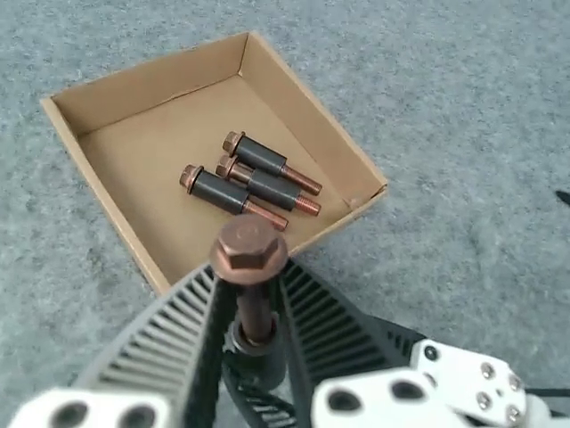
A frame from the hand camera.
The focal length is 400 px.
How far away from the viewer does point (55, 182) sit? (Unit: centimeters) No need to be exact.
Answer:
26
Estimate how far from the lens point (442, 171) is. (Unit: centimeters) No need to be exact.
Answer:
32
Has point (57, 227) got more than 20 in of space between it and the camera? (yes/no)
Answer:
No.
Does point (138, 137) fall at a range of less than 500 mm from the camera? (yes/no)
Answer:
Yes.
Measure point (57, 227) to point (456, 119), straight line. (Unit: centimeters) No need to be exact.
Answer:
32
